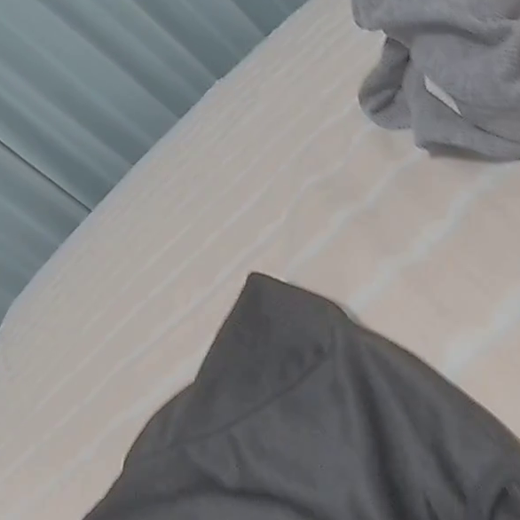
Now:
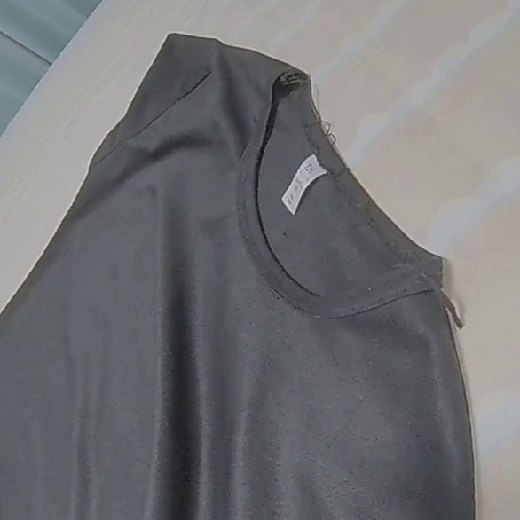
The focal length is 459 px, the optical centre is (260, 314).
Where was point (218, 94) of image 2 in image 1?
[359, 440]
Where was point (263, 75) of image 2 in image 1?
[456, 441]
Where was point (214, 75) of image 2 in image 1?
[339, 384]
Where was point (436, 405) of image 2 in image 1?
out of view
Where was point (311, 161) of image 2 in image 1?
out of view
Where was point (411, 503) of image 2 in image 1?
out of view
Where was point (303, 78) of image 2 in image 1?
out of view
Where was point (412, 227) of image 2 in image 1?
out of view
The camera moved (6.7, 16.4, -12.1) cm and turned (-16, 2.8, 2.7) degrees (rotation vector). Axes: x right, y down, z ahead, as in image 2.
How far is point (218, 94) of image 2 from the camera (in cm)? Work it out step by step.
Same point in image 1: (359, 440)
Lens distortion: too large to triangulate
Depth ≈ 32.9 cm
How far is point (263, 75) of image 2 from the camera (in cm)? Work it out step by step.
Same point in image 1: (456, 441)
Lens distortion: too large to triangulate
Depth ≈ 30.1 cm
